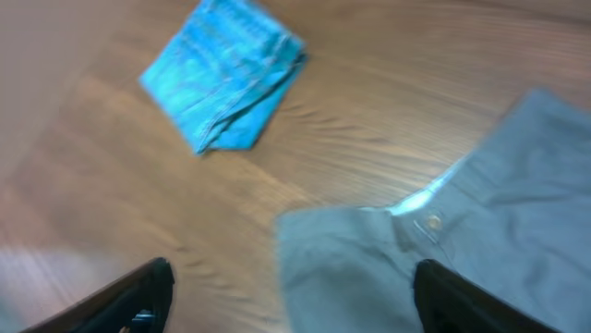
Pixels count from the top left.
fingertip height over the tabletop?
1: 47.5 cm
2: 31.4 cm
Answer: 2
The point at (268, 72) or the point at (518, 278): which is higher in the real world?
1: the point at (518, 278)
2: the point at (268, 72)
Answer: 2
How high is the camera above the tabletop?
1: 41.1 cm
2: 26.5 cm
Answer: 1
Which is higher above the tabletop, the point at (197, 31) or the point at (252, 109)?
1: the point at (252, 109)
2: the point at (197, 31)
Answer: 2
